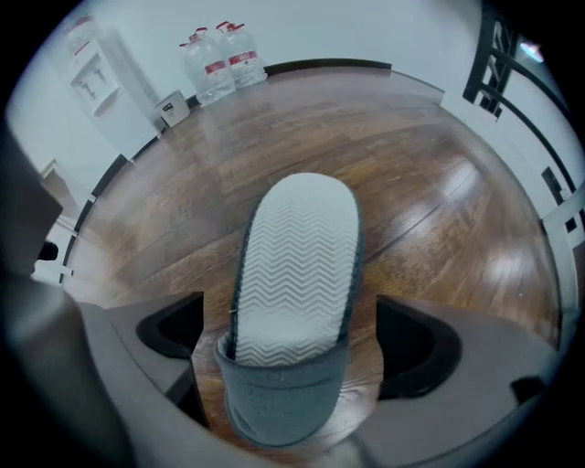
1. closer one? the point at (193, 230) / the point at (311, 119)
Answer in a sentence.
The point at (193, 230) is the nearer one.
2. Distance of the point at (169, 261) from the lens (centimeters)? Tell me briefly.
17.4 cm from the camera.
3. Give the depth of the point at (406, 260) relative to the camera. In centimeters, please. Tell me briefly.
About 13.2 cm.
4. Is the point at (338, 106) nearer to the camera than the point at (260, 165), or the other way round? Answer in a sentence.
The point at (260, 165) is in front.
5. How far into the scene is the point at (388, 148), counting from the camera (centimeters)? Tell me briefly.
About 20.9 cm from the camera.
6. How far is it from the point at (260, 165) over to the point at (406, 260) (centimeters)? Tell me briefly.
Best guess: 25.9 cm.
